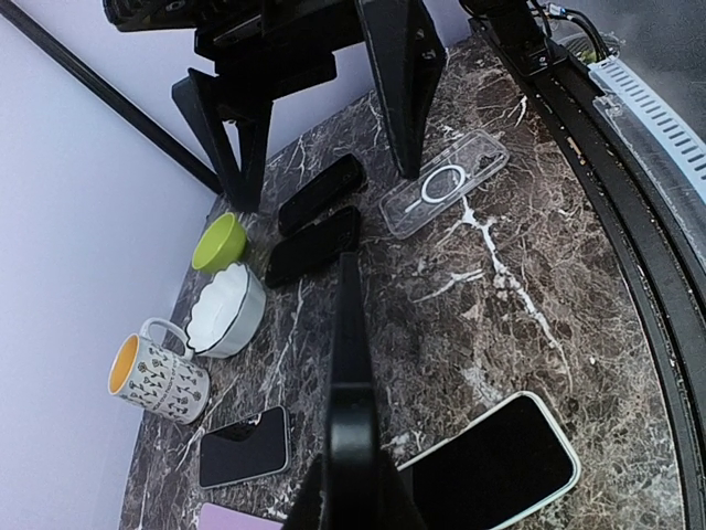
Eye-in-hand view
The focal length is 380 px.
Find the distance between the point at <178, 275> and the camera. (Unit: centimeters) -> 78.7 centimetres
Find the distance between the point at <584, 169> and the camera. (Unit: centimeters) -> 29.3 centimetres
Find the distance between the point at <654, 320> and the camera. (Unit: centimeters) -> 19.2 centimetres
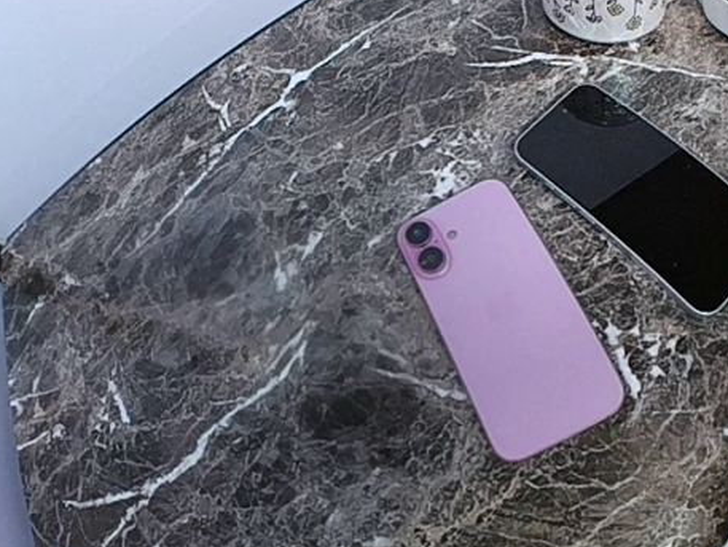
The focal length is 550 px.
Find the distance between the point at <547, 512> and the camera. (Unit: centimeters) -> 23.1 centimetres
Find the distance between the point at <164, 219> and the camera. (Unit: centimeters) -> 39.9 centimetres
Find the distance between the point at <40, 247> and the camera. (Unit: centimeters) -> 45.8 centimetres
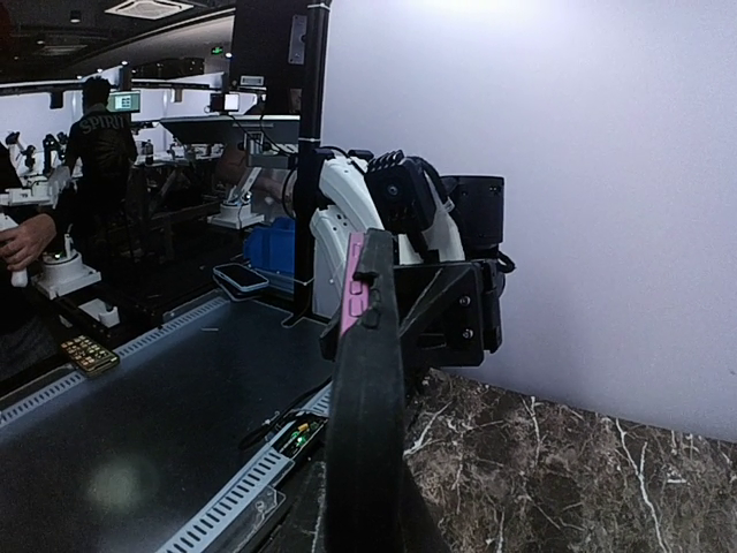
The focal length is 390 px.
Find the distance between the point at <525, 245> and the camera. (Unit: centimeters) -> 59.7 centimetres
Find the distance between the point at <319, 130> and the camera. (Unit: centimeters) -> 68.9 centimetres
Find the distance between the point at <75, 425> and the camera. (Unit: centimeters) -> 44.0 centimetres
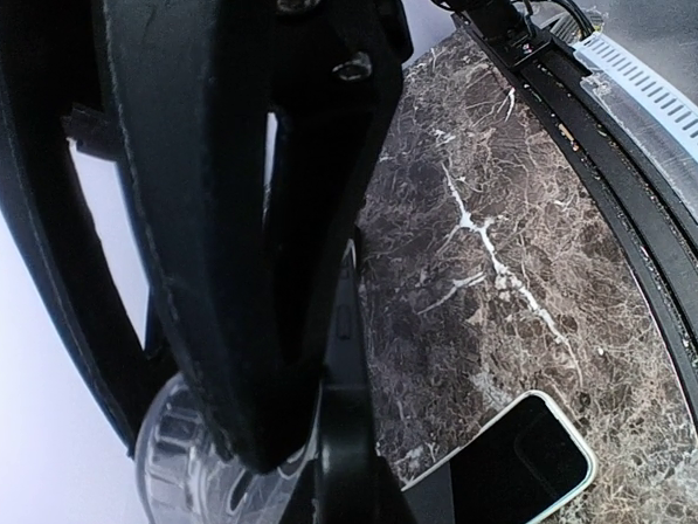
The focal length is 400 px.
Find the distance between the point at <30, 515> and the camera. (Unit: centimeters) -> 38.5 centimetres
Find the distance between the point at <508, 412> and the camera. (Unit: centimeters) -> 23.4 centimetres
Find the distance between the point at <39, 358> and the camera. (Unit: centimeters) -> 52.4 centimetres
